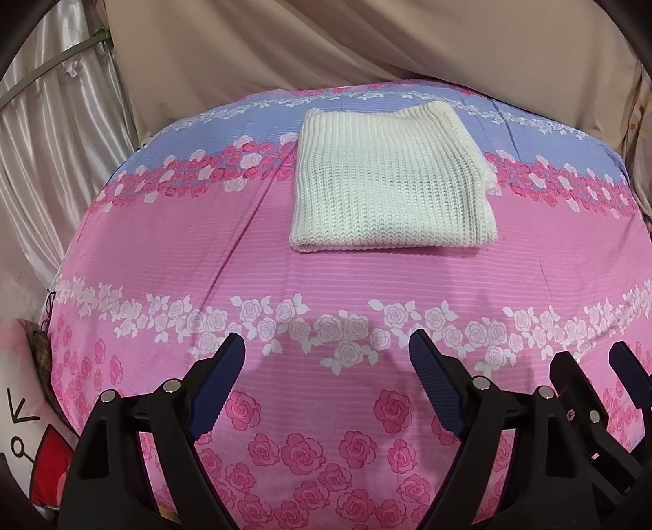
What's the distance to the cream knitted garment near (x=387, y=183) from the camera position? 243mm
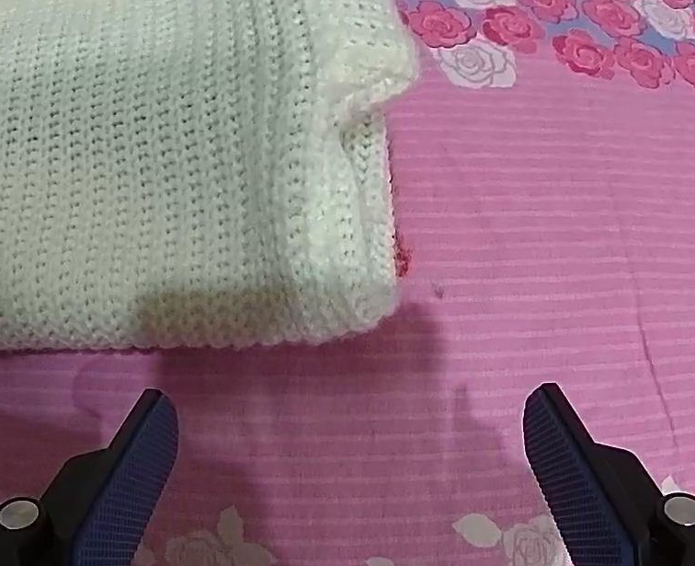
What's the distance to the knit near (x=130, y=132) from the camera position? 155mm
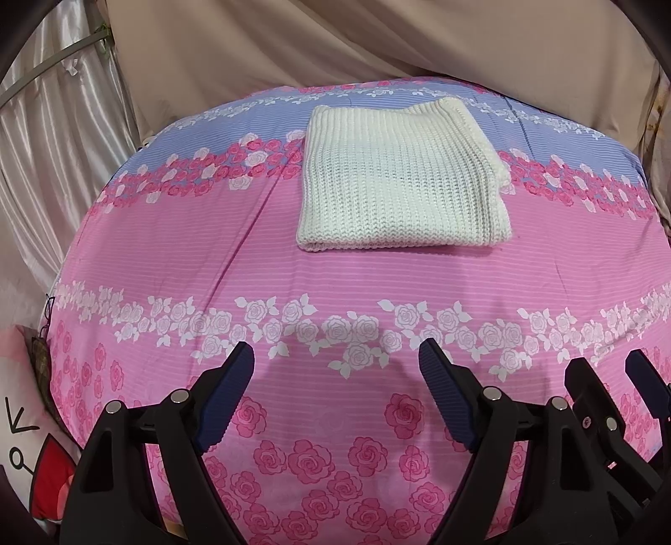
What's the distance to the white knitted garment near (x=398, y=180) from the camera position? 240mm
